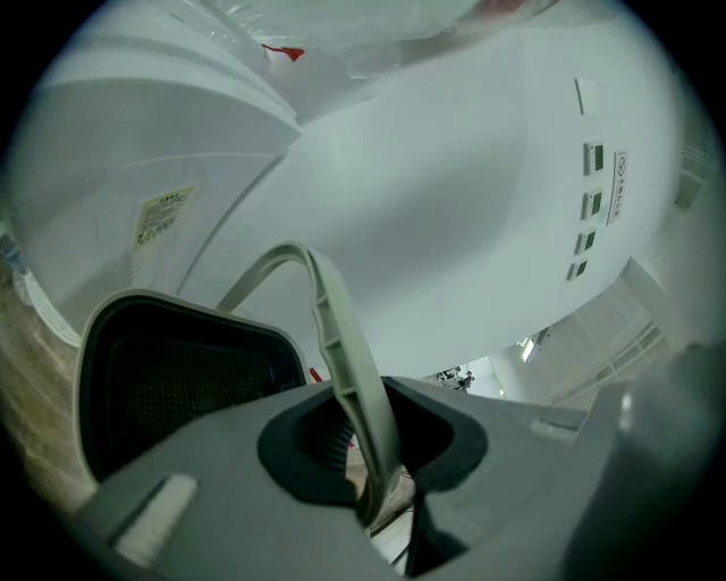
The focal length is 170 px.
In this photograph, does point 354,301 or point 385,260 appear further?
point 354,301

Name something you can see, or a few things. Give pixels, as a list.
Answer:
- pale grey hoop handle (342, 342)

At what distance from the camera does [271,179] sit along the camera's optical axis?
22.4 cm

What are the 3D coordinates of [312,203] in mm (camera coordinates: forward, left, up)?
(256, 85, 145)

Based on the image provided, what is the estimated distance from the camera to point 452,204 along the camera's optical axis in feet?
0.855

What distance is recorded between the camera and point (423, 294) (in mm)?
400

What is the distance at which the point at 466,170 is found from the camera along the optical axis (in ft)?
0.724

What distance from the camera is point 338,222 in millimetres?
282

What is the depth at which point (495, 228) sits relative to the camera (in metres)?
0.287

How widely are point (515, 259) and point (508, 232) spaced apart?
0.294ft

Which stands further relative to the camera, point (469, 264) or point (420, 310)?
point (420, 310)

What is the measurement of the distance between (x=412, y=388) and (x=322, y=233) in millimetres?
282

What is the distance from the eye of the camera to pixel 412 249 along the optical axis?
1.047 feet

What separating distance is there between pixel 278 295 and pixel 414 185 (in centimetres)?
37.0

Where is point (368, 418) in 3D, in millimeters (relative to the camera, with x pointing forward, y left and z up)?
(74, -2, -63)

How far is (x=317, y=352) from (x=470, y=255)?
1.770 feet

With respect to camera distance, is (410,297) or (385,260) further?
(410,297)

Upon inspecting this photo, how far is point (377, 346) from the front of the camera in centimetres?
55.0
